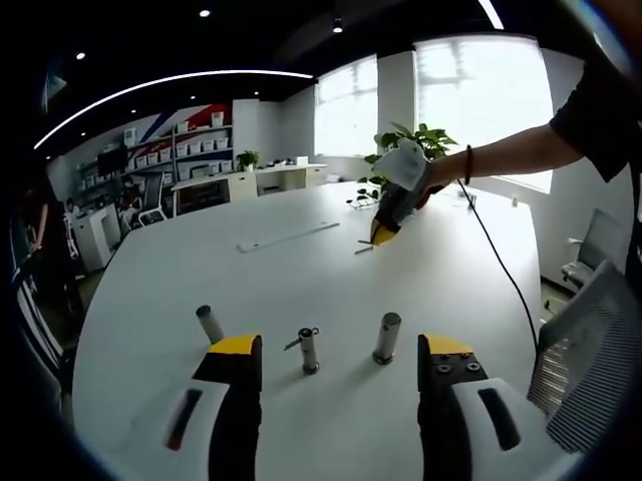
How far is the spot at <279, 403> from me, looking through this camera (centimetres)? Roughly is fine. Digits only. 16
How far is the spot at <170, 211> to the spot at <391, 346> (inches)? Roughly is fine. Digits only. 212
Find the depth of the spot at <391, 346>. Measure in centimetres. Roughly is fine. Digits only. 20
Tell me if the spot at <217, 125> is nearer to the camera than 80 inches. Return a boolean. false
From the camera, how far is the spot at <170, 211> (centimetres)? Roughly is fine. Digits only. 379
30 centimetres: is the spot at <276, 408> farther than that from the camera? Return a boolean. false
